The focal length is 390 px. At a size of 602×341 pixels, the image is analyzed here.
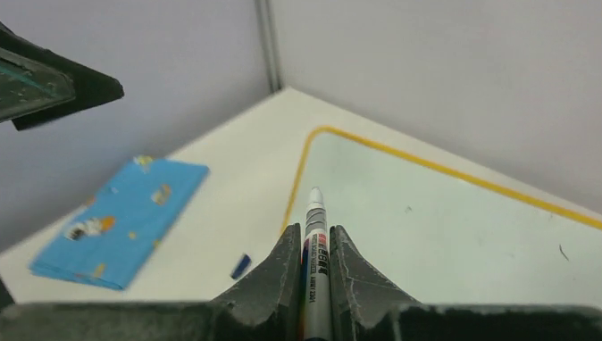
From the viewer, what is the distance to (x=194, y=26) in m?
0.821

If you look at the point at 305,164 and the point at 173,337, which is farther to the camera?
the point at 305,164

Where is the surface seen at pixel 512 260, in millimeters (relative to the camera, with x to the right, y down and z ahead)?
(179, 76, 313)

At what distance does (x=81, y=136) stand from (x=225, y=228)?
0.335 m

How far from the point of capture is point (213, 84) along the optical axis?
0.914 m

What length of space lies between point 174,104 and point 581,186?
79.8cm

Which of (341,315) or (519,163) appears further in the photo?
(519,163)

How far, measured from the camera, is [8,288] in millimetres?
614

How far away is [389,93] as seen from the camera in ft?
2.620

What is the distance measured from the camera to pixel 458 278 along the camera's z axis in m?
0.339

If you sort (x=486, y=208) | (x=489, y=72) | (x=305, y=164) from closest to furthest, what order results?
(x=486, y=208), (x=305, y=164), (x=489, y=72)

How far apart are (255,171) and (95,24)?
37.1 centimetres

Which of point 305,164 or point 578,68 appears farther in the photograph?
point 578,68

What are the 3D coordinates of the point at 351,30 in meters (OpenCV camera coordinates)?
(0.103, -0.281, 0.785)

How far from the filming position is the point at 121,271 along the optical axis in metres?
0.597

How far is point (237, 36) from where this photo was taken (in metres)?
0.907

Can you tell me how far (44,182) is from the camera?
72.2 cm

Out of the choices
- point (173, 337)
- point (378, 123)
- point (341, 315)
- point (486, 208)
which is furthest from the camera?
point (378, 123)

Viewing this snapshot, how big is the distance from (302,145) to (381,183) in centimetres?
44.3

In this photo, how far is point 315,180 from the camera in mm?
427

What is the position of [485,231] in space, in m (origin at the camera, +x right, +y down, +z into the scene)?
(0.161, 0.053, 0.326)

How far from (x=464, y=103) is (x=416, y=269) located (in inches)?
17.11

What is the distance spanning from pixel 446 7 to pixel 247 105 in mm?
551
